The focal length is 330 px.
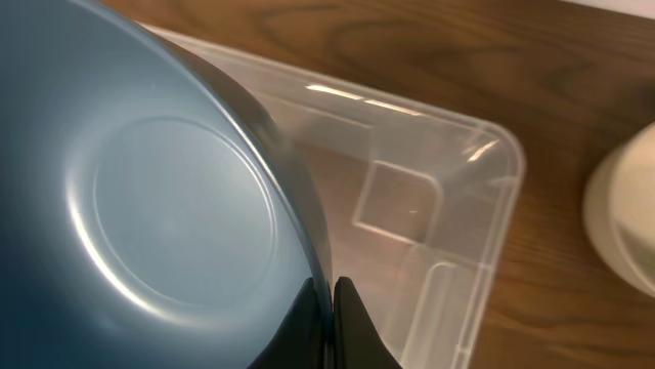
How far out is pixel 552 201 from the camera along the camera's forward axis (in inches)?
12.71

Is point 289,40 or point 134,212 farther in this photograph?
point 289,40

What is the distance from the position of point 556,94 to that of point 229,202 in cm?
35.4

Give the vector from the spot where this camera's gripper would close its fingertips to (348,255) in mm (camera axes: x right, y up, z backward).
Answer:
(24, -37, -235)

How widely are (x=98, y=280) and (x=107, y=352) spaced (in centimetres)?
3.3

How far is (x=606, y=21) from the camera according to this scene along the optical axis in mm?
342

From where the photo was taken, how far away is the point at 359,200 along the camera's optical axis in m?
0.336

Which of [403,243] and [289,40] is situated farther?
[289,40]

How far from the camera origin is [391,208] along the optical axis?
1.093 ft

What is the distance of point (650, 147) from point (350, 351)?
1.284ft

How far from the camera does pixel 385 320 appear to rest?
12.66 inches

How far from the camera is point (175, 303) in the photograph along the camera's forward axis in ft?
0.521

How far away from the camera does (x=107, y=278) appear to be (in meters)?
0.158

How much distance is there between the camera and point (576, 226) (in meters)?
0.317

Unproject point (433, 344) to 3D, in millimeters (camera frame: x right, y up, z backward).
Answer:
(104, -154, -314)

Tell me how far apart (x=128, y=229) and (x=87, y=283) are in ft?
0.106

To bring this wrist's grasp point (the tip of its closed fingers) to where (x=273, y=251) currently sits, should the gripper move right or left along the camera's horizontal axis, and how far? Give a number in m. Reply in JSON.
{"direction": "left", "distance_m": 0.021}

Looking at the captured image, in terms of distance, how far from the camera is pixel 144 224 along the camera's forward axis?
15.2cm

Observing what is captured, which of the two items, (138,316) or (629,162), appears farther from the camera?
(629,162)

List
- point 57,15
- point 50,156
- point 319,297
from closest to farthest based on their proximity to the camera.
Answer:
point 319,297, point 57,15, point 50,156

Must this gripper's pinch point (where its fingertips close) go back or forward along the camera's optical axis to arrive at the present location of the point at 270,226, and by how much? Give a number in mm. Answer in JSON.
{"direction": "forward", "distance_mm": 44}

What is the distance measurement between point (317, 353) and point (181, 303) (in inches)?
4.63

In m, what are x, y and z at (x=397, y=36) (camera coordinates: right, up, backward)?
(0.080, 0.161, -0.363)

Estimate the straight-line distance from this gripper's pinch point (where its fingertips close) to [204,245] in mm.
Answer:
78

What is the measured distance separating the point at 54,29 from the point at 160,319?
126 mm

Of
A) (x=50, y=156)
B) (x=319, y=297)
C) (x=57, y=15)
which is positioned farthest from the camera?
(x=50, y=156)

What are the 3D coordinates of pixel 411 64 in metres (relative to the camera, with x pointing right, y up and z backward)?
(0.094, 0.128, -0.357)
